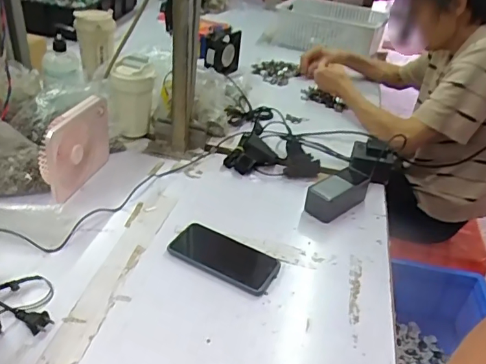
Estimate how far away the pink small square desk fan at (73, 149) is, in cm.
77.9
